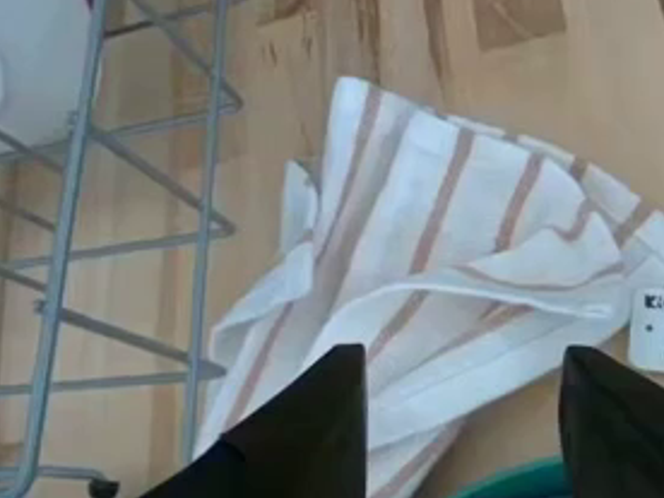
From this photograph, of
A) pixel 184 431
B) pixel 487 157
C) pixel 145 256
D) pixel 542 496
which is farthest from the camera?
pixel 145 256

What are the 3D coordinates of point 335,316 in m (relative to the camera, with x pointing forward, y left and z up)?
(0.330, -0.002, -0.029)

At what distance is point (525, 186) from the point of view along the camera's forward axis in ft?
1.084

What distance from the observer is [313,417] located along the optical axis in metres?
0.081

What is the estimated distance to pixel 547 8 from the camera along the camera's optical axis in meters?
0.385

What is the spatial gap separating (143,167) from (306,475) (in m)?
0.392

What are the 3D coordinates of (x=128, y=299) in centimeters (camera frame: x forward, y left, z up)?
(42.8, 11.0, -2.8)

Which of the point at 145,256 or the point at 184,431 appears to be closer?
the point at 184,431

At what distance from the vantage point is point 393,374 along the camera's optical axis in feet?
1.036

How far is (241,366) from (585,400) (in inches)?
10.89

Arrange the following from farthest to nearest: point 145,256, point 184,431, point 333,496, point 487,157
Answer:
point 145,256, point 184,431, point 487,157, point 333,496

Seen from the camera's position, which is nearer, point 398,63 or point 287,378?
point 287,378

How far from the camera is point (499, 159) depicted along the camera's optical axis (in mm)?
328

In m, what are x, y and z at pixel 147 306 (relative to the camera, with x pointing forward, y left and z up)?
(0.422, 0.098, -0.031)

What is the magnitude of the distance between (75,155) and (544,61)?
230mm

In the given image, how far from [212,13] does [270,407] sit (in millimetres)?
424

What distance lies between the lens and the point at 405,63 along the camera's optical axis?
40.7cm

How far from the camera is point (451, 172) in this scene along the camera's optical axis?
12.98 inches

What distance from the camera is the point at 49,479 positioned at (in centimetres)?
41.1

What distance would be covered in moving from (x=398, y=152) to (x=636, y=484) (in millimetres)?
268

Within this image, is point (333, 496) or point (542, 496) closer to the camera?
point (333, 496)

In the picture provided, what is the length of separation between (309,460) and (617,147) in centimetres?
31.4

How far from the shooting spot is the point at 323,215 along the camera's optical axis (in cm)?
34.0
